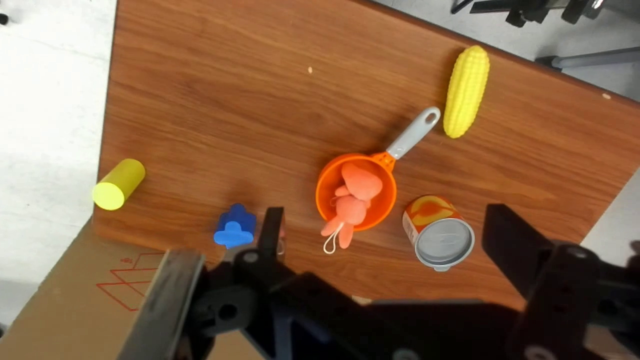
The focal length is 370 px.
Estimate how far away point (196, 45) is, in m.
0.351
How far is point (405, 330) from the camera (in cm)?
8.0
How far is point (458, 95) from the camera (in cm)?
35.3
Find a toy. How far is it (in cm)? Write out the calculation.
Position in the image: (470, 75)
Opposite edges: (451, 137), (478, 46)
Size in the image = √((478 - 451)² + (137 - 46)²) = 95 px
Physical size ≈ 8.9 cm
Distance = focal length × physical size / size in the image = 370 × 8.9 / 95 = 34.7 cm
